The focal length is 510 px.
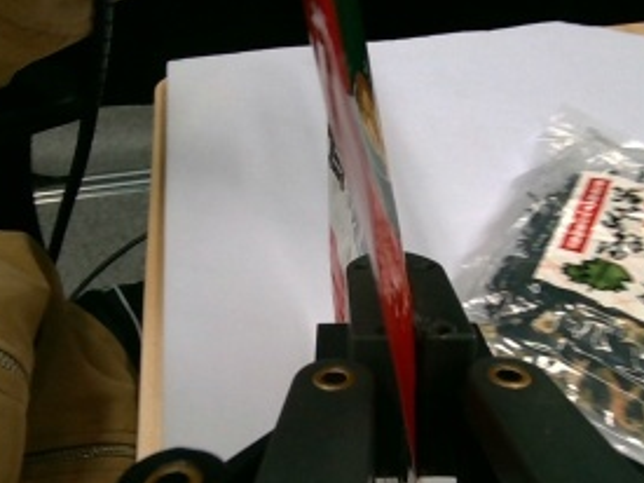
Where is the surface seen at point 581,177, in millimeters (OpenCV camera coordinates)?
(176, -44, 336)

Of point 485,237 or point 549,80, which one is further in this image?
point 549,80

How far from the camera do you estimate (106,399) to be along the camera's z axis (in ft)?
0.943

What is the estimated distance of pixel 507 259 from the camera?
0.951ft

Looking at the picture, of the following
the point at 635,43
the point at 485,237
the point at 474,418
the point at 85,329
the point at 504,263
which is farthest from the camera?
the point at 635,43

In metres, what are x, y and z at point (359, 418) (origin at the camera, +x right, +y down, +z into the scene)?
(0.005, 0.022, 0.062)

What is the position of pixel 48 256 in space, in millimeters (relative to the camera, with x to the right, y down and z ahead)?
(-194, 11, 369)

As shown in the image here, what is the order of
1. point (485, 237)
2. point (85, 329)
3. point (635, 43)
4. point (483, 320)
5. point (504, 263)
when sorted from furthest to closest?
point (635, 43) → point (85, 329) → point (485, 237) → point (504, 263) → point (483, 320)

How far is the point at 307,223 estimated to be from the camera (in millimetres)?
343

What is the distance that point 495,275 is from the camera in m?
0.284

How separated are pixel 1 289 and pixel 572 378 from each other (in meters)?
0.284

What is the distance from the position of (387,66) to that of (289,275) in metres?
0.257

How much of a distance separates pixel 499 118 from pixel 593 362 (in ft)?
0.784

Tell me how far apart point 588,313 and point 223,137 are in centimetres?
29.1

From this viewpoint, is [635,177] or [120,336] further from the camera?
[120,336]

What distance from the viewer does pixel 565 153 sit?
0.358 metres

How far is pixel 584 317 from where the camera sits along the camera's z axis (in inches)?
9.91

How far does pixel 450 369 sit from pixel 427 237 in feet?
0.853

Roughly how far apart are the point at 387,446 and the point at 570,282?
0.227 metres

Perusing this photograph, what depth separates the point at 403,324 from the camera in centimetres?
7.7

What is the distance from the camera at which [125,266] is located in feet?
3.957

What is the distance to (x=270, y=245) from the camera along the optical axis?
33.2cm

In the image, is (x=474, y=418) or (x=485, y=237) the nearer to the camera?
(x=474, y=418)
